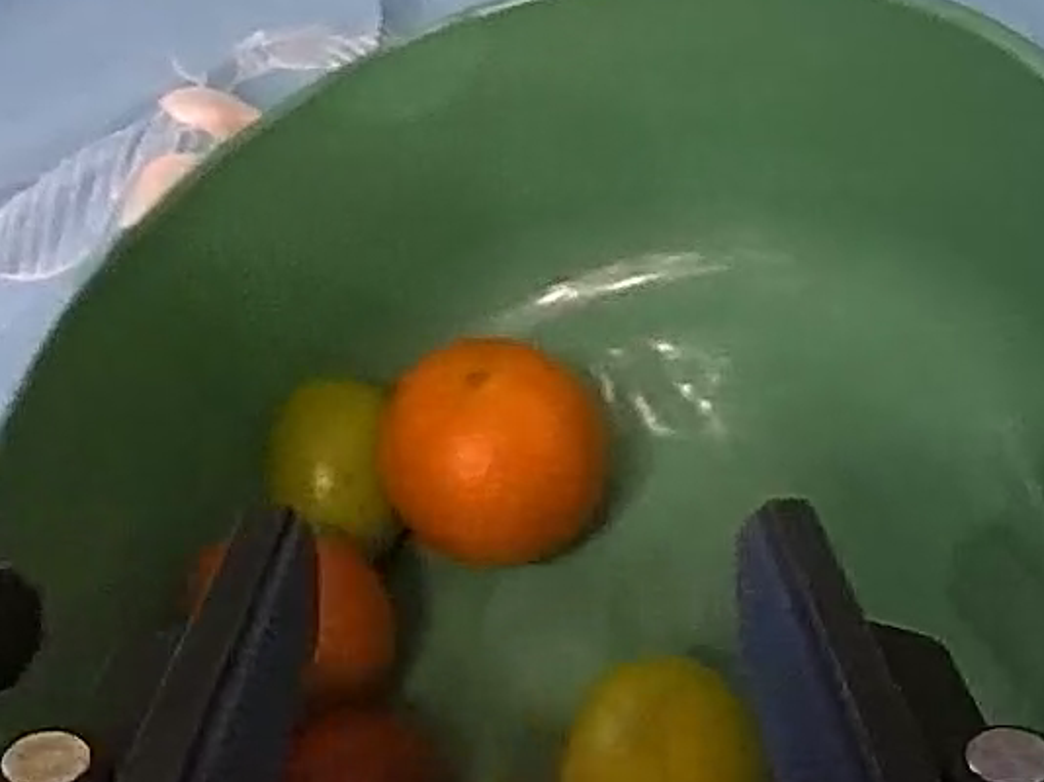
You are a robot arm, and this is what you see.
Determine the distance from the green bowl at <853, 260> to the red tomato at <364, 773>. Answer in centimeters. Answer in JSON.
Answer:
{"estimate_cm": 14}
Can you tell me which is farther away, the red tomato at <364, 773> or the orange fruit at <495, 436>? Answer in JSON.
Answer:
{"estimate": "orange fruit"}
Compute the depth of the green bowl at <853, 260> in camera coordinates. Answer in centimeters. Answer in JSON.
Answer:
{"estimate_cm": 25}
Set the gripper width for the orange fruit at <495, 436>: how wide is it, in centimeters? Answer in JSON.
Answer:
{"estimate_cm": 5}
